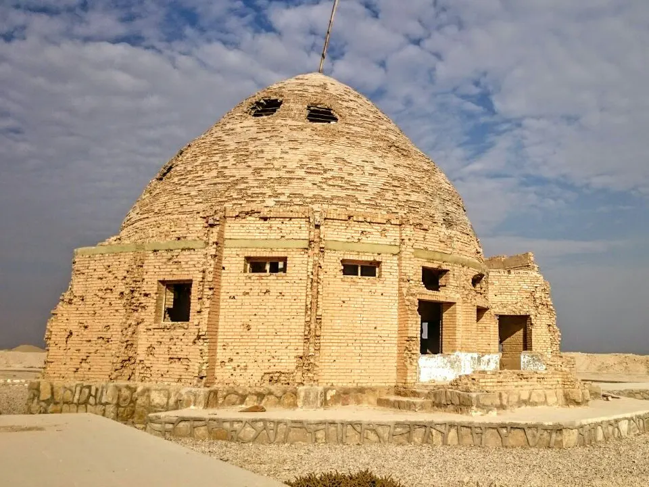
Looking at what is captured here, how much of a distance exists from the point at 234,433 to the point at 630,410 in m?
8.76

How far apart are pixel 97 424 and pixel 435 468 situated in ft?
16.1

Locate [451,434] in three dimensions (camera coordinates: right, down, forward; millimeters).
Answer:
(2267, 3416, 9430)

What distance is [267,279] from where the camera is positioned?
1219 cm

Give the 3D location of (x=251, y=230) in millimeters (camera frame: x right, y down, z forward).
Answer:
(-1725, -313, 12516)

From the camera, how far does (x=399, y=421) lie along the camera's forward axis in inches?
372

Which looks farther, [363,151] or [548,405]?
[363,151]

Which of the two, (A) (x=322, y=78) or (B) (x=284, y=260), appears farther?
(A) (x=322, y=78)

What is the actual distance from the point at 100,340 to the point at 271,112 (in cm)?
846

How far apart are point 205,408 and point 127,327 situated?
3127mm

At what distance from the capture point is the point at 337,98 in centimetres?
1711

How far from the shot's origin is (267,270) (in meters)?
12.7

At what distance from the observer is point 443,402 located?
431 inches

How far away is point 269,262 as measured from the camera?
1287 cm

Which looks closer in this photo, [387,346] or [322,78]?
[387,346]

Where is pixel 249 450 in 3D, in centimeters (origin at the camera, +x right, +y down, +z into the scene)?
(-124, 345, 878)

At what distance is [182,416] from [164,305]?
3.96 m

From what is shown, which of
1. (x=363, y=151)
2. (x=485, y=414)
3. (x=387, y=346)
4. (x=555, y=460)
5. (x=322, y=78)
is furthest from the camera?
(x=322, y=78)

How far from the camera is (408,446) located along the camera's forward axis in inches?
361

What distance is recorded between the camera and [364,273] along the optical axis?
1324 cm

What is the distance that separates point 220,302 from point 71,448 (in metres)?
6.50

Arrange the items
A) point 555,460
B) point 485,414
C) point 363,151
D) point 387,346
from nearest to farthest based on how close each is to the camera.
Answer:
point 555,460 < point 485,414 < point 387,346 < point 363,151

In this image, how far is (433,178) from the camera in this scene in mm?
16453
